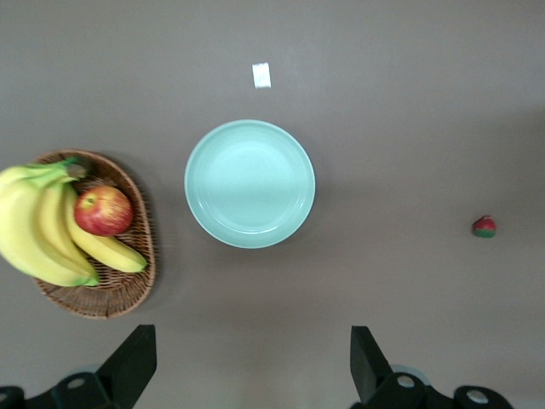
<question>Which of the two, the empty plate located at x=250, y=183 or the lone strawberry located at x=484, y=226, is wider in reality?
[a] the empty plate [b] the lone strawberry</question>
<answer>a</answer>
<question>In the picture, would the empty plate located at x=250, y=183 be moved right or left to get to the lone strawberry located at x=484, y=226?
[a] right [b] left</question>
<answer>a</answer>
